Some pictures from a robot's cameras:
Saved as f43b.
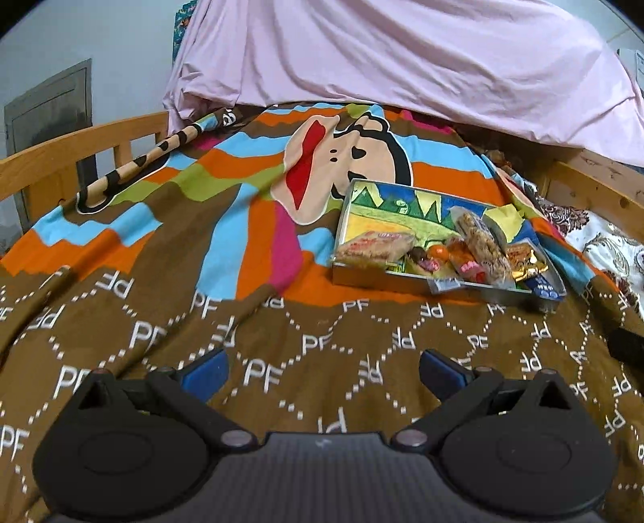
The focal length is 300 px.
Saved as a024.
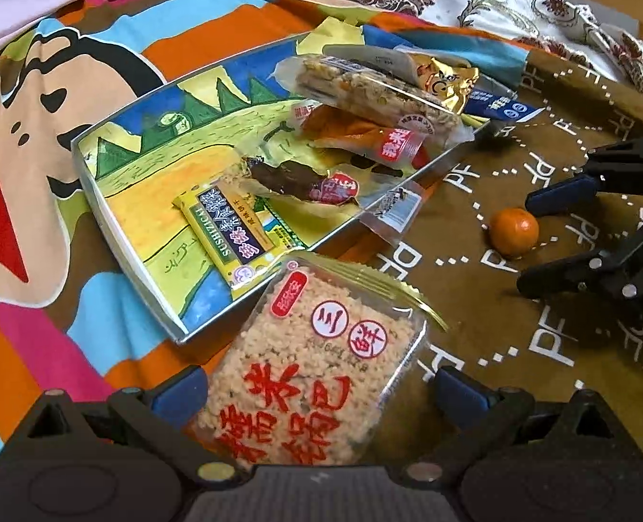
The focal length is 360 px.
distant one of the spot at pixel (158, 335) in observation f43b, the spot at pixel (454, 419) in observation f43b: the spot at pixel (158, 335) in observation f43b
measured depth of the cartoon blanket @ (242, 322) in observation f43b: 266 millimetres
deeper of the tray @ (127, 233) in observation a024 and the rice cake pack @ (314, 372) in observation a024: the tray
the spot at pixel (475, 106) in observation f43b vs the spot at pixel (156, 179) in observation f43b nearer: the spot at pixel (156, 179) in observation f43b
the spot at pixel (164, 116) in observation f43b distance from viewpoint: 635 millimetres
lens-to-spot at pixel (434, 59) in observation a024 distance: 273 millimetres
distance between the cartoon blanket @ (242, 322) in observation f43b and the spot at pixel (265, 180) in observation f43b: 241 millimetres
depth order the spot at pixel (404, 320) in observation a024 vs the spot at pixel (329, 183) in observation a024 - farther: the spot at pixel (329, 183) in observation a024
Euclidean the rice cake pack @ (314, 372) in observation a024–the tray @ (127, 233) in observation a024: 179 millimetres
